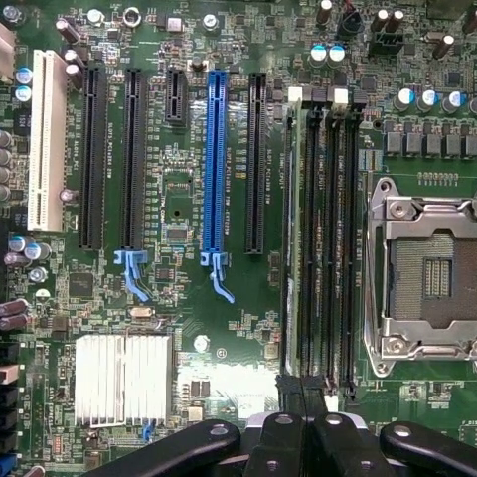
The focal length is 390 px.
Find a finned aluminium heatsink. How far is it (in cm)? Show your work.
Location: (121, 372)
Opposite edges: (76, 381), (171, 381)
Apparent size = 171 − 76 = 95 px
Real size ≈ 4.6 cm
Depth = focal length × real size / apparent size = 390 × 4.6 / 95 = 18.9 cm
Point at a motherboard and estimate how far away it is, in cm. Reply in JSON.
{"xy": [340, 194], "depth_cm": 20.5}
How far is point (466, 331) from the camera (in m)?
0.204
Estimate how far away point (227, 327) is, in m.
0.203
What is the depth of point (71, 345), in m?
0.200
